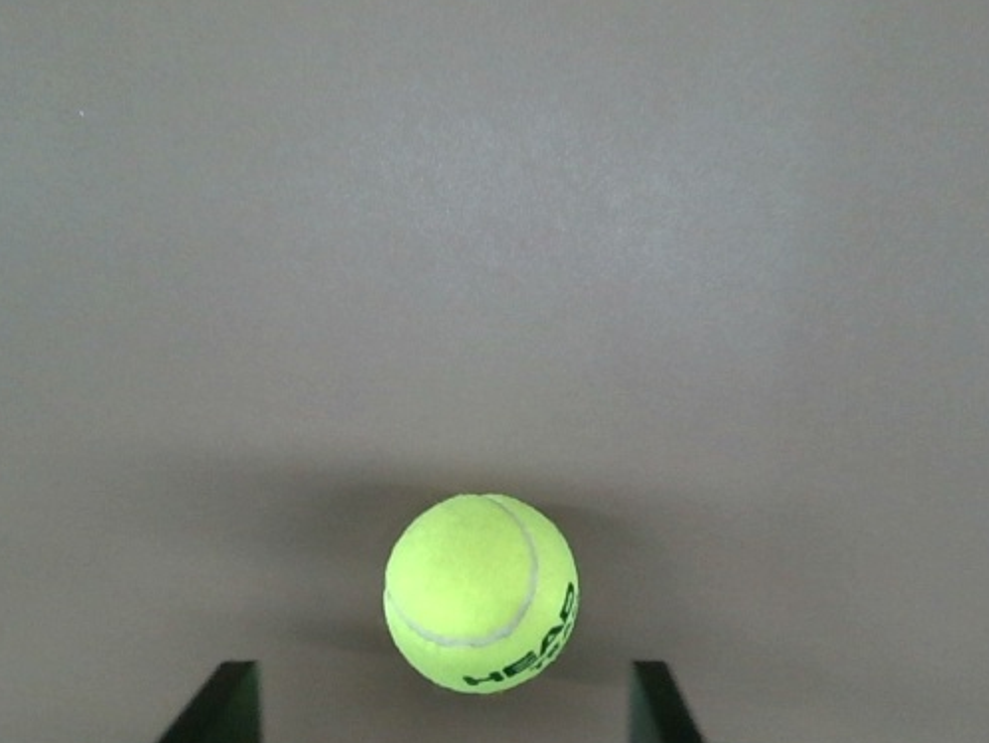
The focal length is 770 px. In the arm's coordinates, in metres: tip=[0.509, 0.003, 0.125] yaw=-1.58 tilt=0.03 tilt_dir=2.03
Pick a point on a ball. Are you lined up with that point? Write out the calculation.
Ball: at (481, 593)
Where the gripper would land: (466, 566)
Offset right in the image ~ 0.004 m
Offset up in the image ~ -0.008 m
Image right, in the arm's axes = (cos(yaw), sin(yaw)) = (cos(-1.58), sin(-1.58)) = (-0.009, -1.000)
Image up, in the arm's axes = (-sin(yaw), cos(yaw)) = (1.000, -0.009)
Move = offset right * image right + offset up * image up = 0.004 * (-0.009, -1.000) + (-0.008) * (1.000, -0.009) = (-0.008, -0.004) m
Goal = tip + move = (0.509, 0.003) + (-0.008, -0.004) = (0.501, -0.001) m
Distance to move = sqrt((-0.008)**2 + (-0.004)**2) = 0.009 m
Lined up (within 0.02 m)? 0.009 < 0.02, so yes
